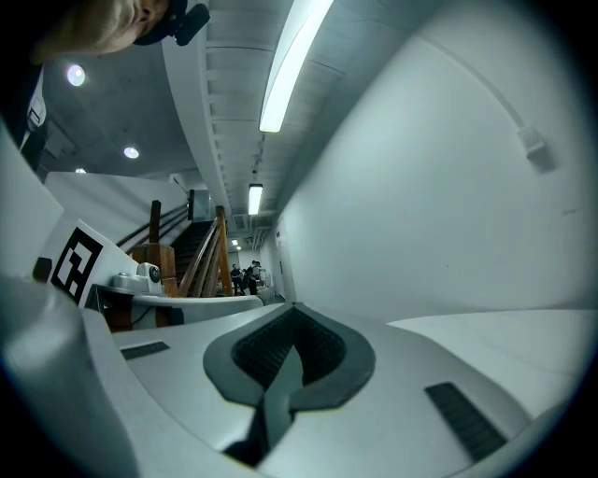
Question: Along the camera's viewing axis, how much farther is point [298, 256] than point [377, 206]?
Answer: About 145 centimetres.

Question: Compute the depth of point [322, 279] in camera coordinates.
Answer: About 163 centimetres.

Question: Estimate how far from the lens point [274, 184] is.
Answer: About 253 centimetres.

Question: Please tell me the depth of point [386, 146] as seen from the camera.
Answer: About 69 centimetres.

Question: Please give distance of point [386, 146] from point [293, 117].
Answer: About 109 centimetres.

Question: For the log: distance between point [377, 206] and point [202, 226]?
Answer: About 443 centimetres.

